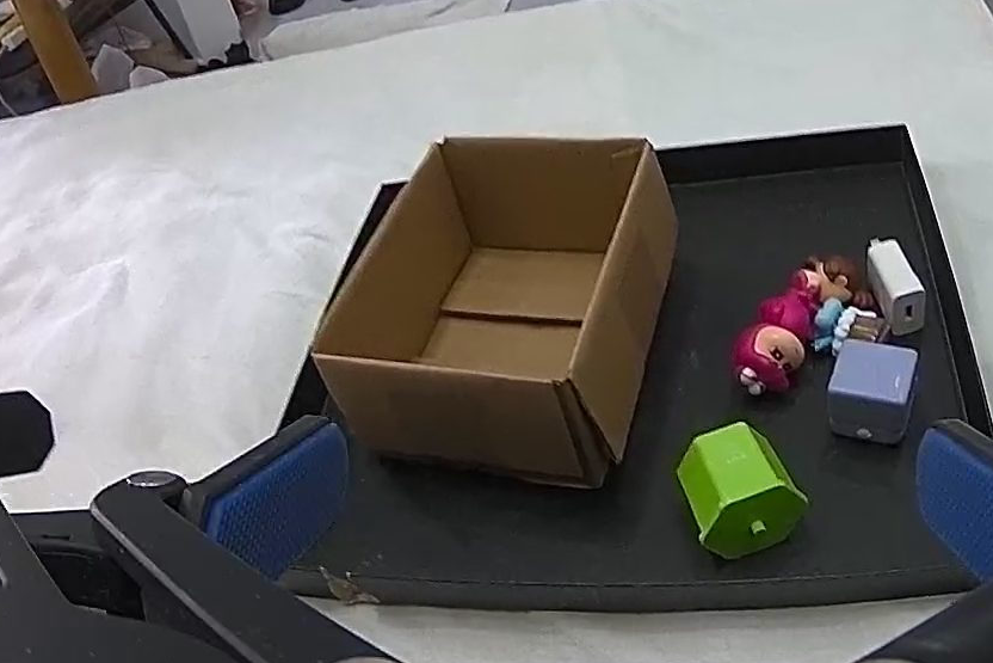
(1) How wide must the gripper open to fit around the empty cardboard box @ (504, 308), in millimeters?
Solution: 172 millimeters
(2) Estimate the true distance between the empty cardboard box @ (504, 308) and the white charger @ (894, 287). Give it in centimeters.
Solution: 24.0 centimeters
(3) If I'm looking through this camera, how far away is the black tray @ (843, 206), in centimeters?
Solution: 59.0 centimeters
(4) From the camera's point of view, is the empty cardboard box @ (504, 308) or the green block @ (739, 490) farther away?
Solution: the empty cardboard box
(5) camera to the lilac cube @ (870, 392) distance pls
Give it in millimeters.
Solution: 425 millimeters
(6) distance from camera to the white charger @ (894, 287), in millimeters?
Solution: 485 millimeters
